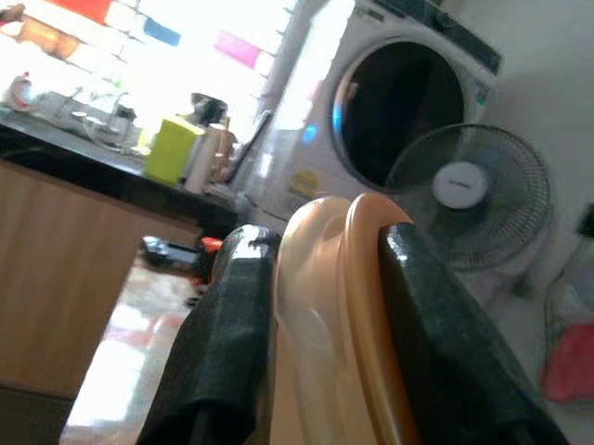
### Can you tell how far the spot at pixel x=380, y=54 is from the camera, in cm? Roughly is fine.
About 106 centimeters

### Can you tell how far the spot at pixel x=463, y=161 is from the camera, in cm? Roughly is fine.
About 93 centimeters

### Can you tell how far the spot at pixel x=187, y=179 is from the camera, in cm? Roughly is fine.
About 118 centimeters

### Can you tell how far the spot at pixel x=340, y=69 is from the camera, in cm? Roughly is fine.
About 105 centimeters

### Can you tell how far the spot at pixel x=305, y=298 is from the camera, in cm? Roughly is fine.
About 8 centimeters

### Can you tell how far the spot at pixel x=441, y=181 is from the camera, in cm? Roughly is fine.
About 92 centimeters

